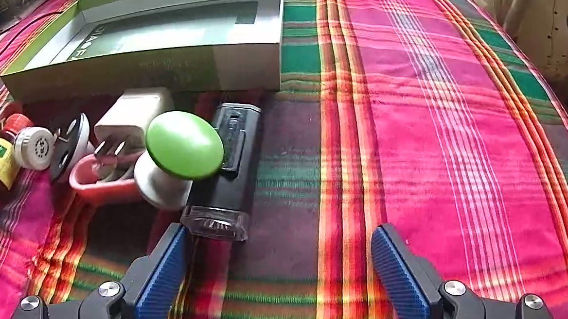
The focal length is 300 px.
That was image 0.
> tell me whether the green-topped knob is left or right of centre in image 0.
Left.
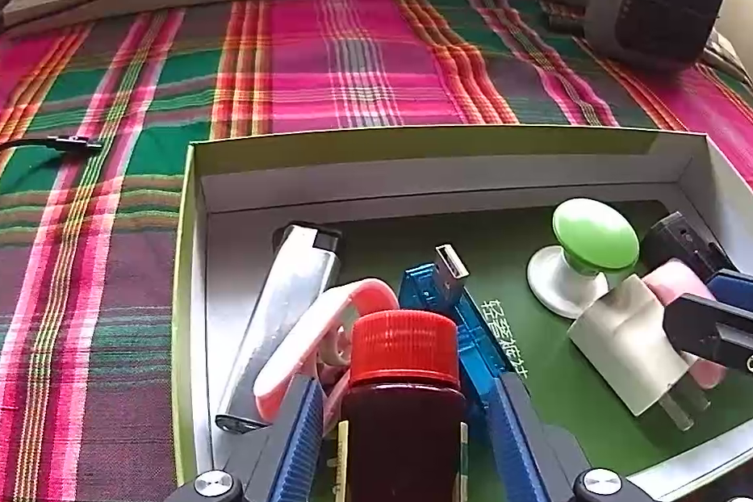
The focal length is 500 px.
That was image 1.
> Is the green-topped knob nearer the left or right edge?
Right.
